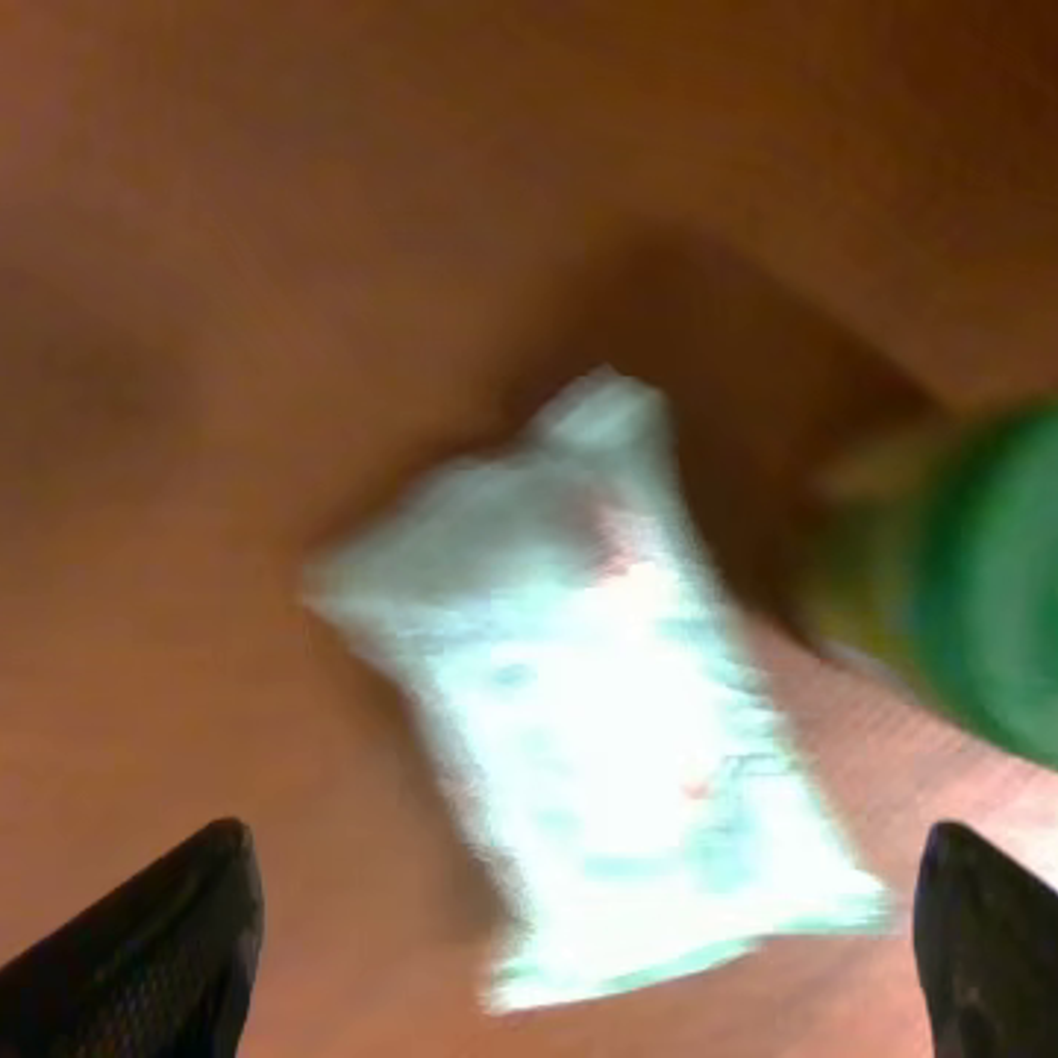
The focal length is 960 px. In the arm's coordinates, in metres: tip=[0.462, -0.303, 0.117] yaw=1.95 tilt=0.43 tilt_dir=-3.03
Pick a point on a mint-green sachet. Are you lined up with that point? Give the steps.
Mint-green sachet: at (521, 598)
Where the gripper would land: (520, 698)
Error right in the picture ≈ 0.000 m
Error up in the picture ≈ 0.019 m
Picture right, in the arm's axes = (cos(yaw), sin(yaw)) = (cos(1.95), sin(1.95)) = (-0.370, 0.929)
Picture up, in the arm's axes = (-sin(yaw), cos(yaw)) = (-0.929, -0.370)
Move = error right × picture right + error up × picture up = 0.000 × (-0.370, 0.929) + 0.019 × (-0.929, -0.370) = (-0.018, -0.007) m
New position = tip + move = (0.462, -0.303) + (-0.018, -0.007) = (0.444, -0.310) m
Length of the move = √((-0.018)² + (-0.007)²) = 0.019 m
Lined up (within 0.02 m)? 0.019 < 0.02, so yes
